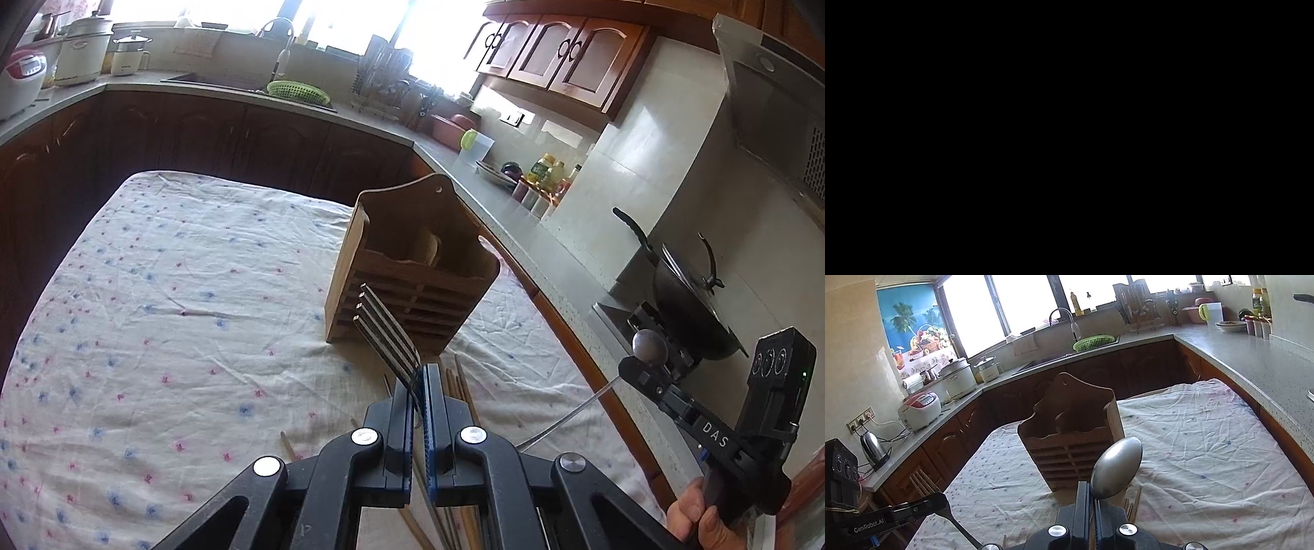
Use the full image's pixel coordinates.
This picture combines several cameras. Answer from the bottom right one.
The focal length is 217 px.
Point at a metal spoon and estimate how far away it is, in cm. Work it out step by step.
Location: (1117, 467)
Edges: (1099, 457), (1132, 479)
Size in the image = √((1132 - 1099)² + (479 - 457)²) = 40 px
Real size ≈ 2.1 cm
Depth = focal length × real size / size in the image = 217 × 2.1 / 40 = 11.4 cm
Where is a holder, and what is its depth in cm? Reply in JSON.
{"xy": [1071, 433], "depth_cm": 28.8}
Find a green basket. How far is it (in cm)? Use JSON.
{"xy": [1094, 342], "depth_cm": 138.8}
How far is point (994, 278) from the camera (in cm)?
169.7
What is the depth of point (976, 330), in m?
2.019
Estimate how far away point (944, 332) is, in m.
1.865
